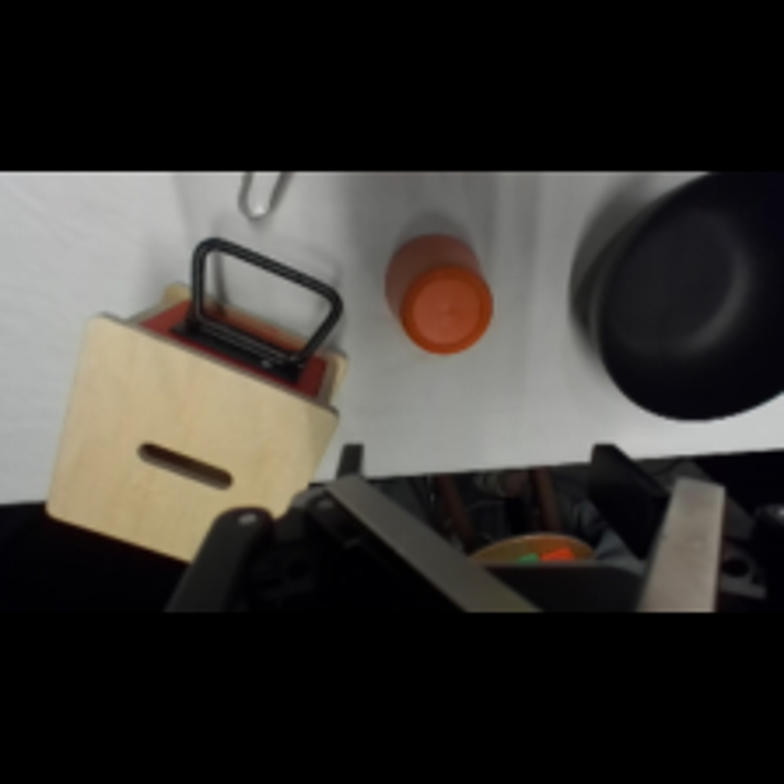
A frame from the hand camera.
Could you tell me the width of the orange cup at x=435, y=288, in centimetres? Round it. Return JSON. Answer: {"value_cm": 6}
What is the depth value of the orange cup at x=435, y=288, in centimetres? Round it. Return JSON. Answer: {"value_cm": 26}
